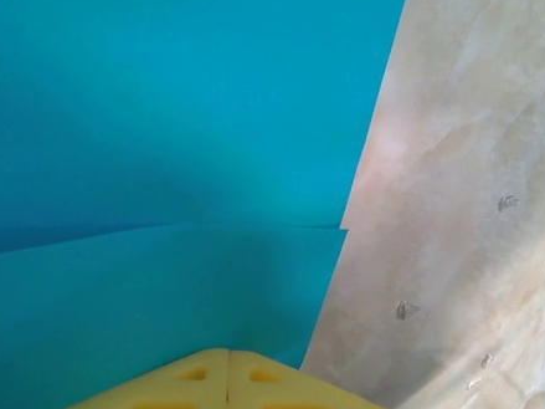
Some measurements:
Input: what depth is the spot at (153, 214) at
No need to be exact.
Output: 3 in
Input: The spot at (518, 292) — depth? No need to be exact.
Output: 8 in
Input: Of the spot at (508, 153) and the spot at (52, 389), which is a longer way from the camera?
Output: the spot at (508, 153)
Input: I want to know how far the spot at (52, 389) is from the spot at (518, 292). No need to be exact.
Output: 7 in
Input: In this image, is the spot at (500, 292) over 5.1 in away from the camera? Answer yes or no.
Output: yes
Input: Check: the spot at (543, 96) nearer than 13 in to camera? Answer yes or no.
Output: yes
